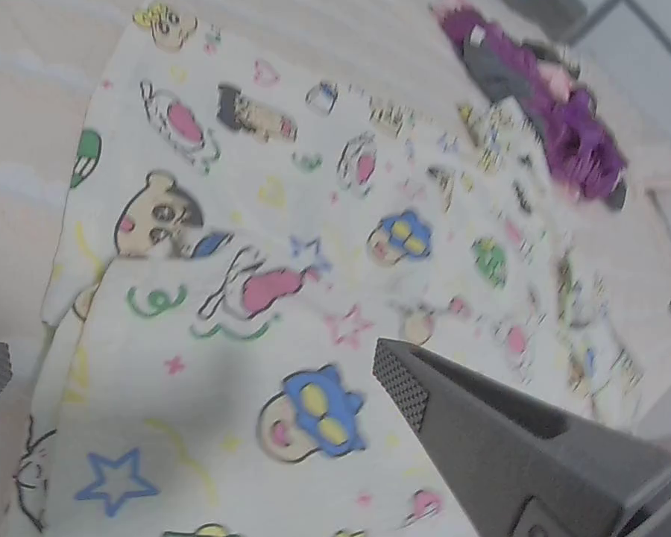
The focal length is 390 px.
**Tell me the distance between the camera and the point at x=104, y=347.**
about 0.125 meters

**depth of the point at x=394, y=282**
about 0.255 meters

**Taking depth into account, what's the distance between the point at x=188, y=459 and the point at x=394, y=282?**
about 0.163 meters

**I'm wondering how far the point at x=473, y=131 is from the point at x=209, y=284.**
about 0.392 meters

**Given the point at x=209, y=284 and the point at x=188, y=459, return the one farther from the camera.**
the point at x=209, y=284

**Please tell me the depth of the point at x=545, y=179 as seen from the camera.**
about 0.511 meters

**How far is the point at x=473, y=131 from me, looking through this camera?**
about 0.448 meters

